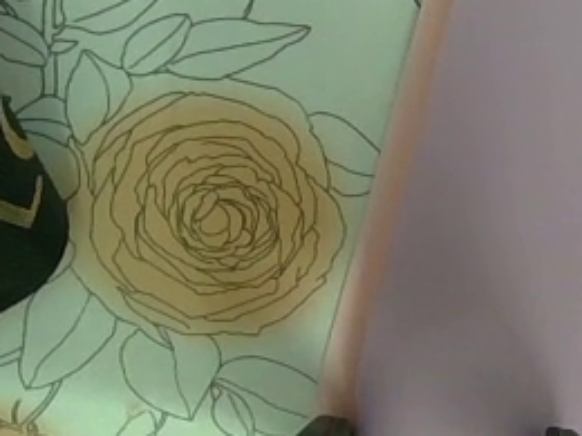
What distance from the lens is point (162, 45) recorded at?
0.411 feet

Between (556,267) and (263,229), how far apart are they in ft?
0.156

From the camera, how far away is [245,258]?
137 millimetres

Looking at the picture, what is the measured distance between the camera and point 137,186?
0.133 metres

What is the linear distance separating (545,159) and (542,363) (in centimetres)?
3.7

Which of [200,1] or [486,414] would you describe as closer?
[200,1]

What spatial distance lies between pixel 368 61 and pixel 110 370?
0.207 feet

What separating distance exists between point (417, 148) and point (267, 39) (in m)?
0.026

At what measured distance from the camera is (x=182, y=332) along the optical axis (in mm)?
141

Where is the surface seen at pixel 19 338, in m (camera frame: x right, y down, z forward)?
(-0.041, 0.019, 0.141)

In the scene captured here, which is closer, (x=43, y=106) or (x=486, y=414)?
(x=43, y=106)

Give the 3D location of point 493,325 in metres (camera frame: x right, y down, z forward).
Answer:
(0.034, 0.018, 0.143)

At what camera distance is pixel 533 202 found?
0.442 ft

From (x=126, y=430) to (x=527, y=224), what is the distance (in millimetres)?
74

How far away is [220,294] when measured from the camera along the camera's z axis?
139 millimetres

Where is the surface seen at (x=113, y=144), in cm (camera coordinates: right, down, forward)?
(-2.4, -1.0, 13.0)

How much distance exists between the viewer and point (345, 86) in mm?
127

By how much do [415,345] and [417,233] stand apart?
0.020m

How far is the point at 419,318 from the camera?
14.2 cm

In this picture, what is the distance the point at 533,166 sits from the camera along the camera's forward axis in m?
0.132
